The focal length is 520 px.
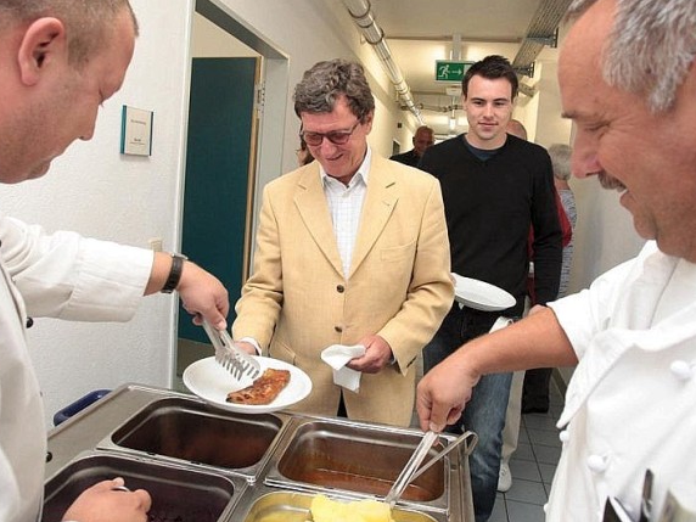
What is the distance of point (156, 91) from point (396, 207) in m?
1.31

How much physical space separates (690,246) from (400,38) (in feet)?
24.0

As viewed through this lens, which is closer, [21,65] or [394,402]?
[21,65]

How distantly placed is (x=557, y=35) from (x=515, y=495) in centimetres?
486

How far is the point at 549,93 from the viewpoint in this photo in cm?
603

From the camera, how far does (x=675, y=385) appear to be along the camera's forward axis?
73 cm

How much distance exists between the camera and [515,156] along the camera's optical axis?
266 centimetres

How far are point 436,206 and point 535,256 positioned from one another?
116 centimetres

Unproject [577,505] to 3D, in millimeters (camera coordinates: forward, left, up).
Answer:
(875, -381, -405)

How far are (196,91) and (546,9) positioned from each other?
3583mm

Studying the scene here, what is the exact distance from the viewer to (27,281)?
117 cm

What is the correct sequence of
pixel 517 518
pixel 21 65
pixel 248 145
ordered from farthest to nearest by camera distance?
pixel 248 145 > pixel 517 518 > pixel 21 65

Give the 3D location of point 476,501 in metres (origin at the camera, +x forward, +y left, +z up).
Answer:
(2.57, -0.62, -1.17)

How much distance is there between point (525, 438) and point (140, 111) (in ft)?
10.8

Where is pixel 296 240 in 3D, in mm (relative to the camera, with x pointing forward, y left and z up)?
(1868, 185, 75)

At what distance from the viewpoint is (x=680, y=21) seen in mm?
608

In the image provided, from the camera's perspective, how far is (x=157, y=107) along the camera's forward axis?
7.87ft

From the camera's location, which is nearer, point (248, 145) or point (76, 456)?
point (76, 456)

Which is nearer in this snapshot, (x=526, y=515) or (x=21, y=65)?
(x=21, y=65)

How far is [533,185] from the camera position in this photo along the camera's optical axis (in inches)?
104

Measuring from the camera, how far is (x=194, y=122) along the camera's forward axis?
415 cm

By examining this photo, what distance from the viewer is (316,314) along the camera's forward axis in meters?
1.84

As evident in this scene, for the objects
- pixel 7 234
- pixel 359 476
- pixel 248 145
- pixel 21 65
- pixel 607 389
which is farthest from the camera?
pixel 248 145
